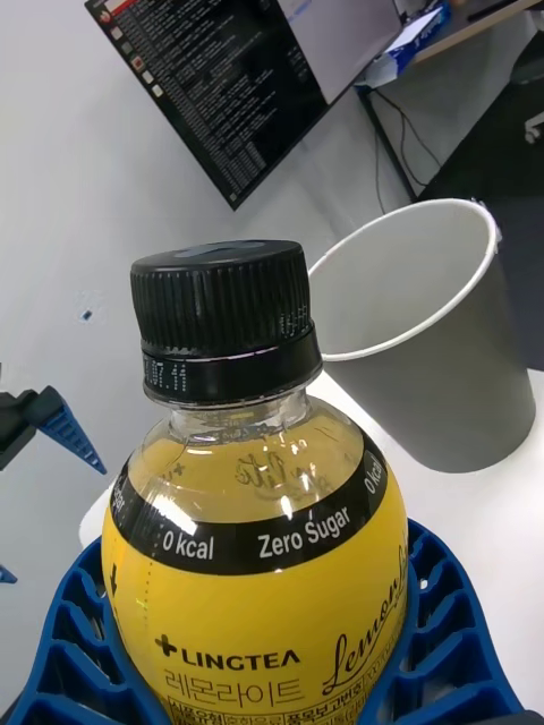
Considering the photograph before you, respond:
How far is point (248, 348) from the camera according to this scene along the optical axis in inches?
3.36

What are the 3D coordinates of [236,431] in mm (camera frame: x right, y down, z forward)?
(-6, 13, 92)

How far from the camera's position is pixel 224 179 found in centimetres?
144.1

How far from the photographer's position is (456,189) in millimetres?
2273

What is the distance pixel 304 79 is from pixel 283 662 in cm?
180.1

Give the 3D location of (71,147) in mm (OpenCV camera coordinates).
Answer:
(-657, -737, 1482)

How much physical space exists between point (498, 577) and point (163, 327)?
0.433 metres

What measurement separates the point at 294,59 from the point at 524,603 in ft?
5.521

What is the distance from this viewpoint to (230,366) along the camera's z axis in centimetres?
8.5

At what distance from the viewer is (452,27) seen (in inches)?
61.83

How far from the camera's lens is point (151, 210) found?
1.667 meters

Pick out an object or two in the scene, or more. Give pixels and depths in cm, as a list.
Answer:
- plastic bottle (261,532): 8.2 cm
- gray bin (442,351): 34.7 cm

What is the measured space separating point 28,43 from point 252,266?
69.73 inches

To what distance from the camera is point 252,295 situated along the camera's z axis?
8.4 centimetres

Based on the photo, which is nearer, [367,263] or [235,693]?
[235,693]

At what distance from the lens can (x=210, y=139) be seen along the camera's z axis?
138.8 cm

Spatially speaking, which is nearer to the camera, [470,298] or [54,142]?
[470,298]

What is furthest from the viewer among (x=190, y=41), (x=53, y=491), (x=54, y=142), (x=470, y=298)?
(x=53, y=491)
